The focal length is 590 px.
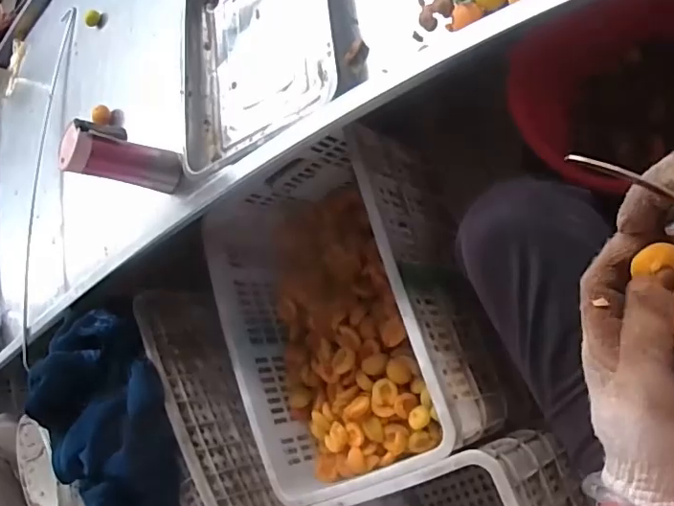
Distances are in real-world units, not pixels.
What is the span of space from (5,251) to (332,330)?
1.067 metres

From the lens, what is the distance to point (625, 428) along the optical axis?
0.847 feet

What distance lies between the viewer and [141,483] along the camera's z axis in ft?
2.828

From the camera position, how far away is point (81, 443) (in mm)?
881

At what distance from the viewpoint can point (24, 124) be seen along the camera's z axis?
1.389m

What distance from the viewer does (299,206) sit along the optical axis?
1059mm

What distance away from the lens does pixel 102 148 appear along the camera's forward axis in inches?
30.29

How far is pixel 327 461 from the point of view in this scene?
3.053 ft

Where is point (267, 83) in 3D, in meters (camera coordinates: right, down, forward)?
(-0.102, -0.223, 0.767)

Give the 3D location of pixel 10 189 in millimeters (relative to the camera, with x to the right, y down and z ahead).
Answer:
(-902, -171, 1402)

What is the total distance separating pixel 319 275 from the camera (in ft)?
3.538

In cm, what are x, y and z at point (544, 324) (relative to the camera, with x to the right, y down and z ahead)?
(17.0, 5.9, 46.0)

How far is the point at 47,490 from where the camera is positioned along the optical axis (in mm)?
1375
